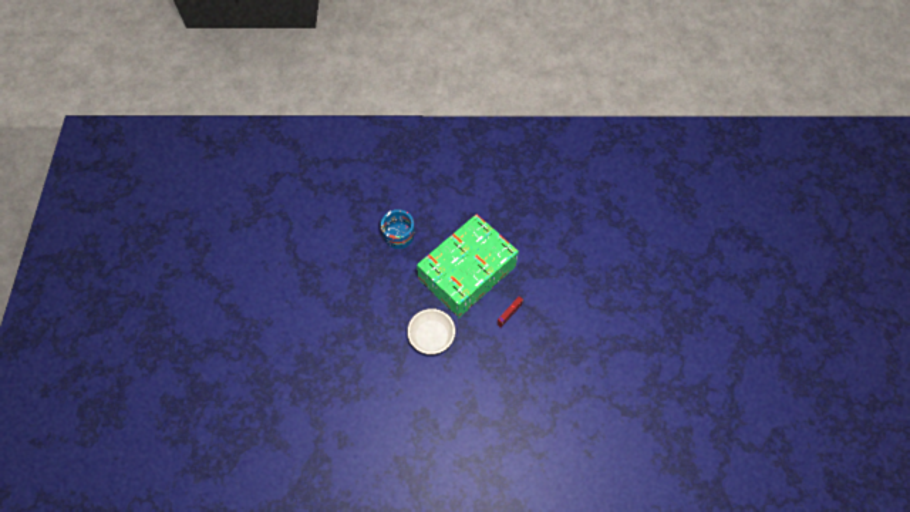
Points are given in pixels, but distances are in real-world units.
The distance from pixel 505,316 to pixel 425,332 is 13.2 cm.
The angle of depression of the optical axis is 63 degrees.
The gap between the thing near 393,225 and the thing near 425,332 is 12.9 cm.
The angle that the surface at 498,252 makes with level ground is 0 degrees.
